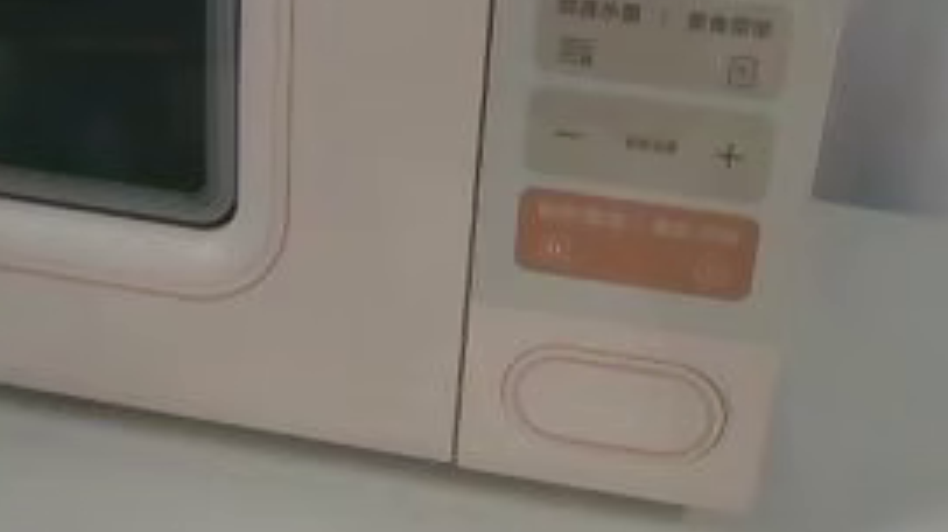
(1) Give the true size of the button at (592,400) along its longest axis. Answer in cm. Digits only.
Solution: 5.8
